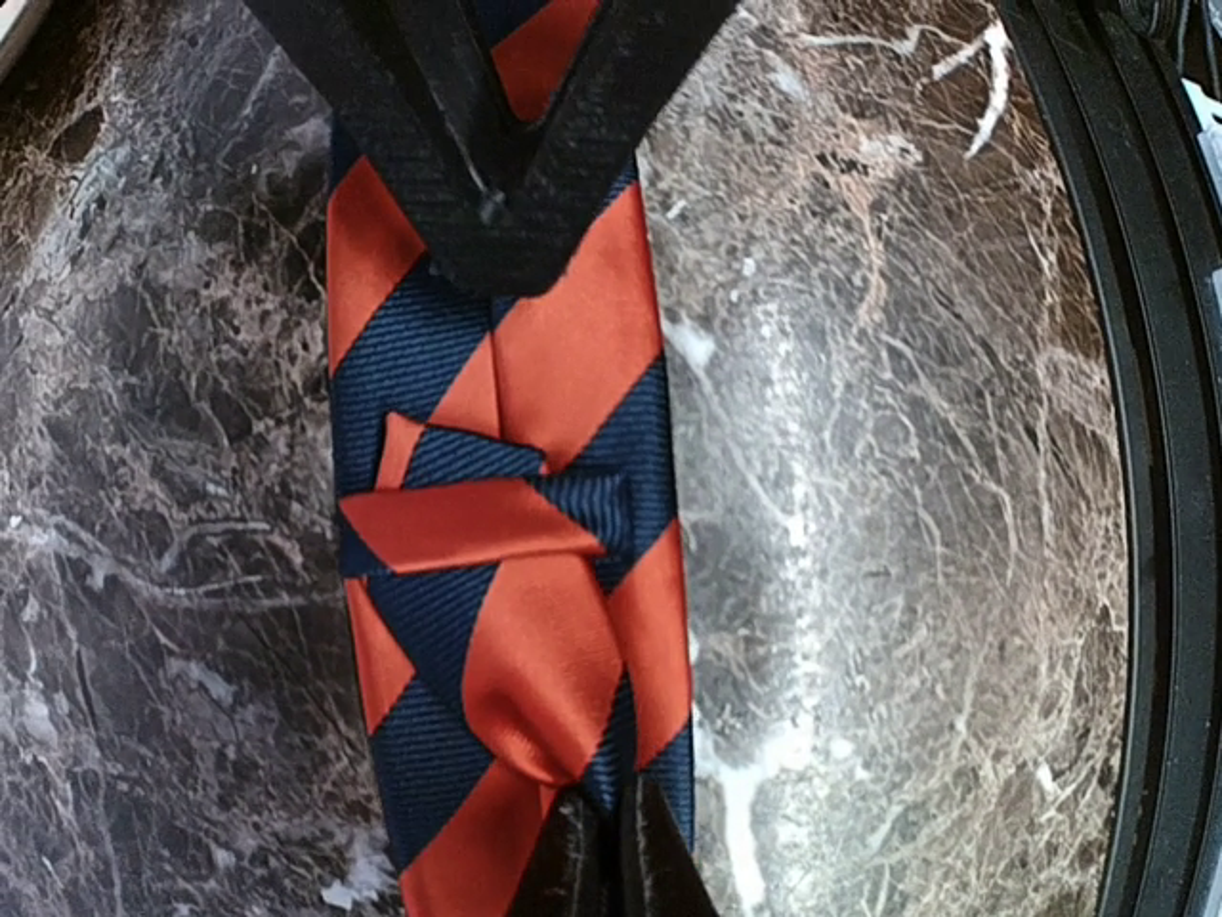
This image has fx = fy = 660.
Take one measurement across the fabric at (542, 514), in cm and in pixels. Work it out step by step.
Real size ≈ 5.2 cm
Edge pixels: (343, 530), (674, 504)
Size in pixels = √((674 − 343)² + (530 − 504)²) = 332 px
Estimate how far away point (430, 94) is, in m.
0.07
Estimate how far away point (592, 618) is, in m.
0.09
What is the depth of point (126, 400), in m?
0.11
